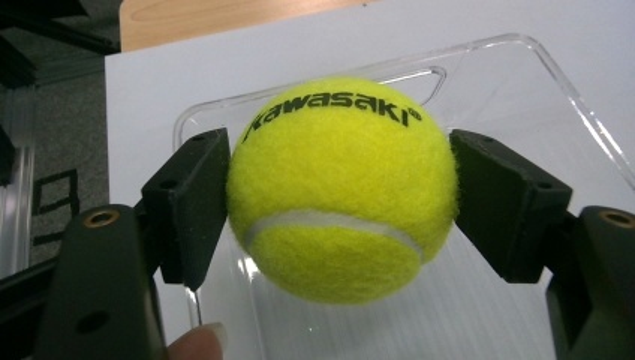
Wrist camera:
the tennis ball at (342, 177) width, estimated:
2.6 inches.
